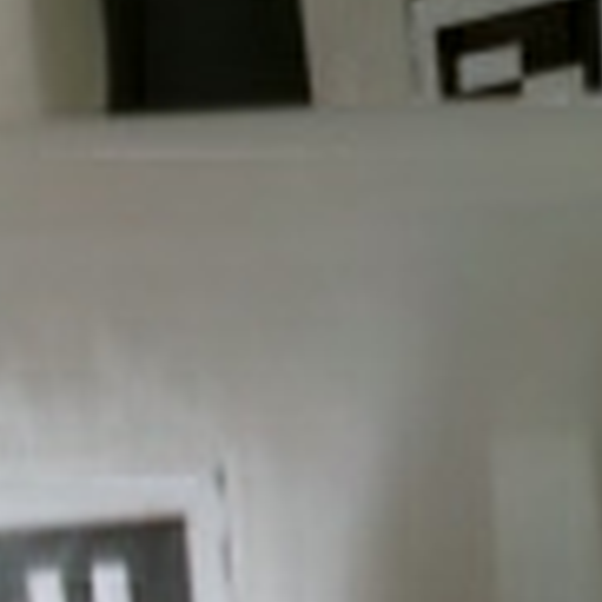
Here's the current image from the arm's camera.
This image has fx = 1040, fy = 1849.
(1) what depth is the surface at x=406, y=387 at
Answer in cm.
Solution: 7.2cm
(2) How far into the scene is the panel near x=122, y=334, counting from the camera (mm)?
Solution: 74mm
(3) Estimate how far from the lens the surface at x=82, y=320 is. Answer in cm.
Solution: 7.4cm
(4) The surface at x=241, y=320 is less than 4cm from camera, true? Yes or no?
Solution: no
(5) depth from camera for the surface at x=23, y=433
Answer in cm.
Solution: 7.6cm
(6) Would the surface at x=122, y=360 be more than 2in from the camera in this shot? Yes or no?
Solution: yes
